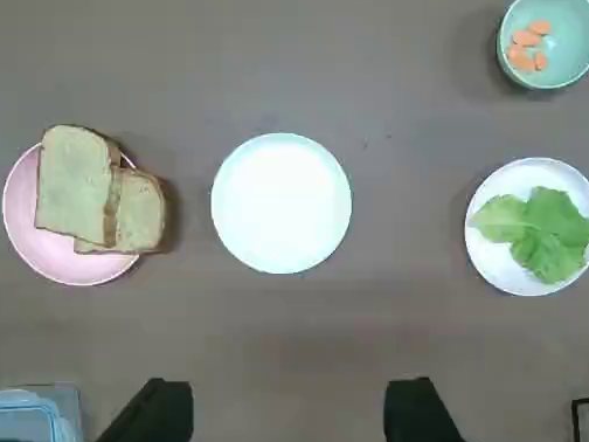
Report the point-to-point distance between the pink plate seen at <19, 223> and the plain white plate seen at <279, 202>.
354 millimeters

How distant is pixel <15, 360> from pixel <268, 111>?
508 millimeters

What is the true 3D distance from pixel <519, 243> to pixel <319, 62>?
360 millimeters

The pink plate seen at <19, 223> — depth?
628 millimeters

Measure the straight-line distance from pixel <512, 78> to pixel <302, 152>.
286 millimeters

